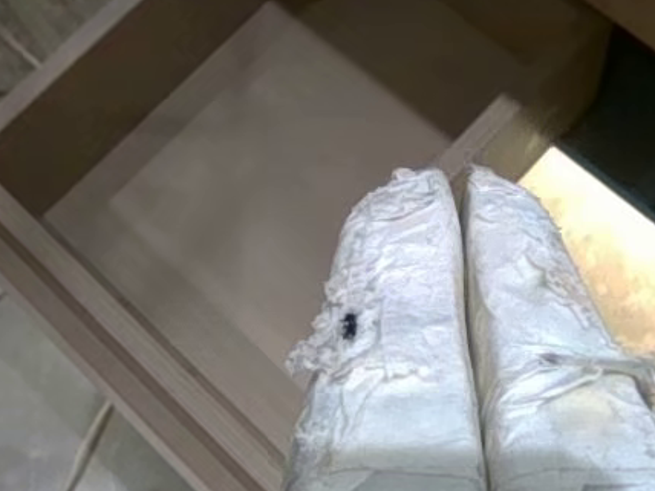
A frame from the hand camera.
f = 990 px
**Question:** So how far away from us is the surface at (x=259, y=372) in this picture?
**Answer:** 29.9 inches

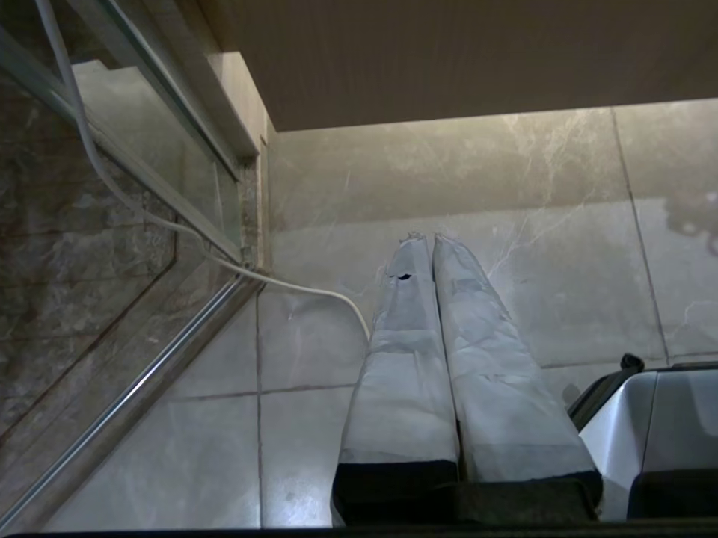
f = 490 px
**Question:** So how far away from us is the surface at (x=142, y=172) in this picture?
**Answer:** 17.0 inches

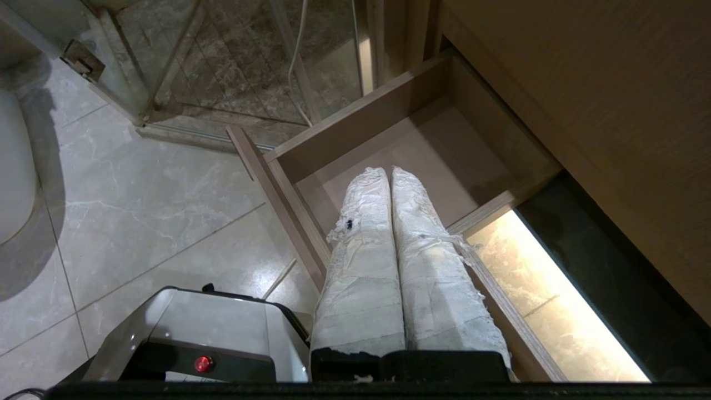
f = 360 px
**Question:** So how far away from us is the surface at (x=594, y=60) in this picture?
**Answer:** 13.9 inches

